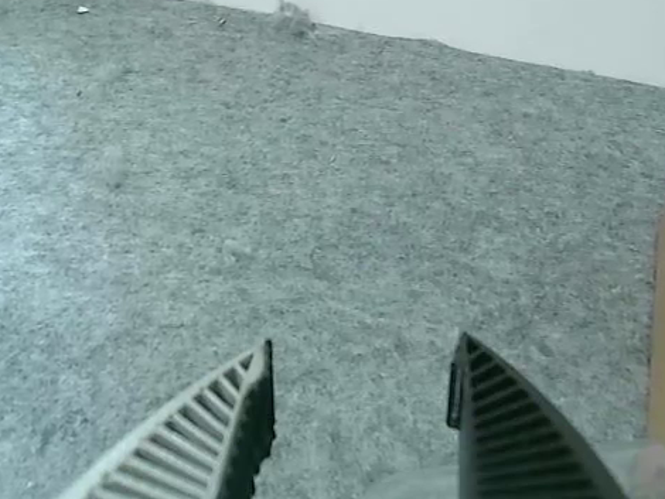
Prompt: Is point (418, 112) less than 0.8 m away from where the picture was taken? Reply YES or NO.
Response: YES

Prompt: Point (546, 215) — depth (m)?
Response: 0.326 m

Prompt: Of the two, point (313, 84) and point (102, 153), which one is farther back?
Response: point (313, 84)

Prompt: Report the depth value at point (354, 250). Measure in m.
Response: 0.302 m

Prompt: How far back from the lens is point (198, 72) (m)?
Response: 0.418 m

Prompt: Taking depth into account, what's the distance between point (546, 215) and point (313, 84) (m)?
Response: 0.174 m

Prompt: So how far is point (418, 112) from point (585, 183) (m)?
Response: 0.108 m

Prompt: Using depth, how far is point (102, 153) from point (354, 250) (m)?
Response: 0.154 m

